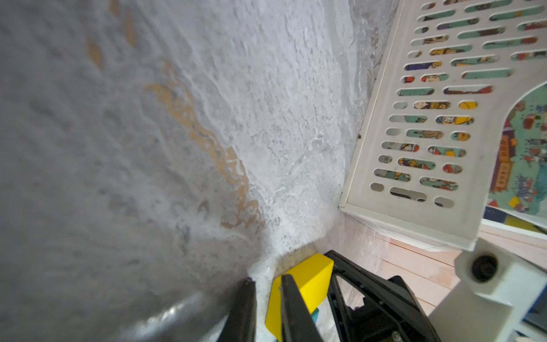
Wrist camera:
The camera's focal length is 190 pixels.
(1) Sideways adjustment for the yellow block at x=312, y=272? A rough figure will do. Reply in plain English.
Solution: Relative to the jaws, the side-to-side position of the yellow block at x=312, y=272 is 3 centimeters to the right.
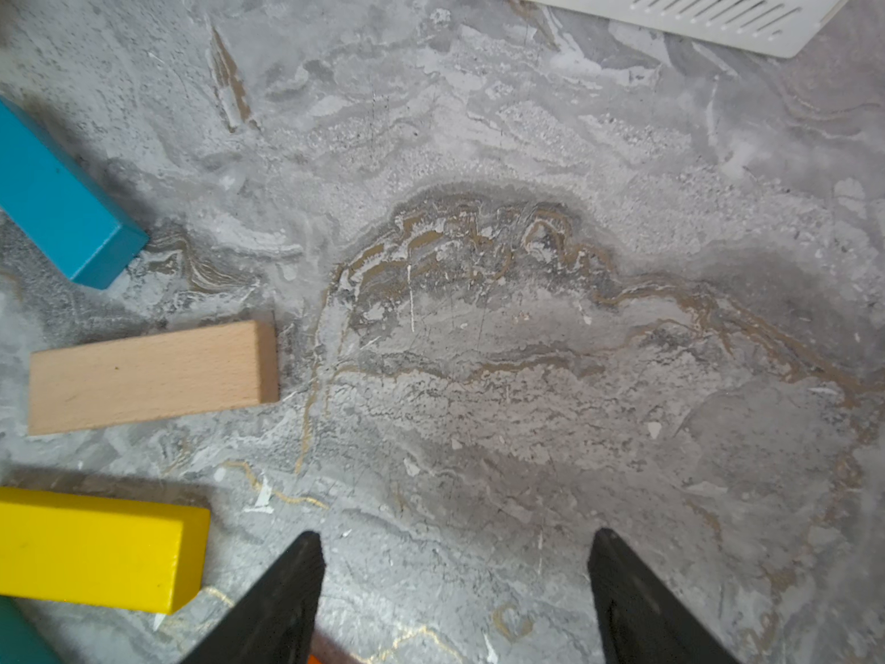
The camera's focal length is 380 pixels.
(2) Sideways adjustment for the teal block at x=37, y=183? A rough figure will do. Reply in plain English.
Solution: Relative to the jaws, the side-to-side position of the teal block at x=37, y=183 is 18 centimeters to the left.
